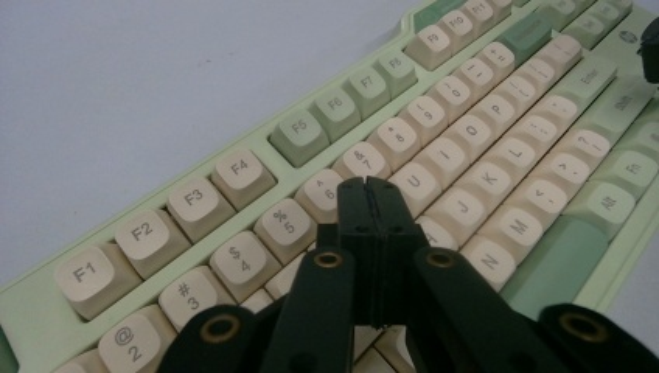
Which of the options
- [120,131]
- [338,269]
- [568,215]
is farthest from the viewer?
[120,131]

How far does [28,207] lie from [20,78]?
0.096 meters

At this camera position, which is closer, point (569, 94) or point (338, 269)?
point (338, 269)

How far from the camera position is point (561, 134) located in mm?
150

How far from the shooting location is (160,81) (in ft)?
0.656

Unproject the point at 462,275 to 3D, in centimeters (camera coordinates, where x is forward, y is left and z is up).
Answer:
(6.4, -2.5, -1.7)

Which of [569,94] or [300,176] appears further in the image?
[569,94]

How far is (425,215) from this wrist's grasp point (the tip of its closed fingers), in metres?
0.029

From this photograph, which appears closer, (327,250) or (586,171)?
(327,250)

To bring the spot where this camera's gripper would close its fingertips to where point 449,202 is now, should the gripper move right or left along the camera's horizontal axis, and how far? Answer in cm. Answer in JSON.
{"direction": "right", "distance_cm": 3.5}

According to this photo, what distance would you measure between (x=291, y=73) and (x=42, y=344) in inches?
6.61

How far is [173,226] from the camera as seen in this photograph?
114 millimetres

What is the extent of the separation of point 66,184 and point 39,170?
0.060 ft

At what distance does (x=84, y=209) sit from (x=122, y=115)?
5.8 cm

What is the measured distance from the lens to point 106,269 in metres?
0.103

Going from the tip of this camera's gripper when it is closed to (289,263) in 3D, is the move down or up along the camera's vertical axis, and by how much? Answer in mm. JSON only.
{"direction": "down", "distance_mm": 18}

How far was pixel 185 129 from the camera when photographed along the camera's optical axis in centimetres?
18.1

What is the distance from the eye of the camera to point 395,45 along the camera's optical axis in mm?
169

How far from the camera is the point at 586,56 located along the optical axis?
17.8 cm

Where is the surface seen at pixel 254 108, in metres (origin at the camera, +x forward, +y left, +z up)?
(0.190, 0.043, 0.044)

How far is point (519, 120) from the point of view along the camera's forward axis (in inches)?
6.02

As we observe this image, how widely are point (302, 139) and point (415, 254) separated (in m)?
0.074

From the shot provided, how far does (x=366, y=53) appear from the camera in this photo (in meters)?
0.215

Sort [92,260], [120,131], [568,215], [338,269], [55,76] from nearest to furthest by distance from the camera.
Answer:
[338,269] < [92,260] < [568,215] < [120,131] < [55,76]

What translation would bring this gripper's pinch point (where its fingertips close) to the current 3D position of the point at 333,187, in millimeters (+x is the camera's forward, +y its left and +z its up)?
(10, 8, 7)

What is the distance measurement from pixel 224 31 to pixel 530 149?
197 mm

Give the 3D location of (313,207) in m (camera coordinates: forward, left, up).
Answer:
(0.120, 0.006, -0.007)
